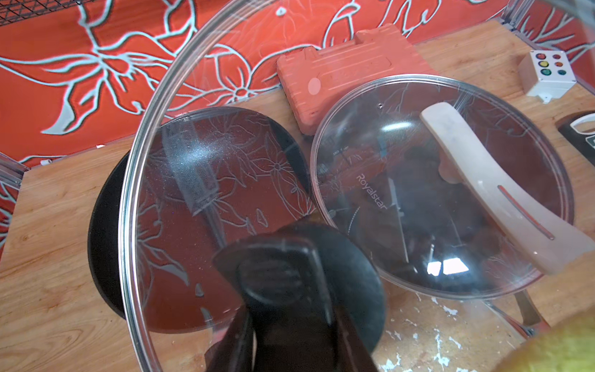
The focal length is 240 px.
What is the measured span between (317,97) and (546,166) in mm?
333

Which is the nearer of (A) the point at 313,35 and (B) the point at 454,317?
(B) the point at 454,317

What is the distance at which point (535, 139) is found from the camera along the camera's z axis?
1.043 ft

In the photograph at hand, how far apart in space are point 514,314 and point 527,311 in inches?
0.67

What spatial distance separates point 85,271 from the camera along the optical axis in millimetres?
410

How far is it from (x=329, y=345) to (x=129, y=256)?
130 mm

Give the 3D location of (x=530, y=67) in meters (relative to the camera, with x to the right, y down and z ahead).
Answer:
(0.442, -0.212, 0.465)

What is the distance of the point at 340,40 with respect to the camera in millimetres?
532

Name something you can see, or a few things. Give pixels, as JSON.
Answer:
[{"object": "black knob", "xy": [278, 270]}, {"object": "glass pot lid", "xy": [181, 203]}]

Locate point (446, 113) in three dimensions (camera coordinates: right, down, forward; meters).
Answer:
(0.167, -0.076, 0.274)

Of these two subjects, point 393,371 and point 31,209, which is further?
point 31,209

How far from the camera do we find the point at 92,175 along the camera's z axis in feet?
1.664

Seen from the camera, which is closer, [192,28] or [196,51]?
[196,51]

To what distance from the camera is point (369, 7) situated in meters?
0.500

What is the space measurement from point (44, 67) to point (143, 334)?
48.9 cm

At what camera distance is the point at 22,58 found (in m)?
0.366

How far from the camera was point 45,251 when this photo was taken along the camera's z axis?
43.7cm

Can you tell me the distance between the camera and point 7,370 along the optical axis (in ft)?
1.162
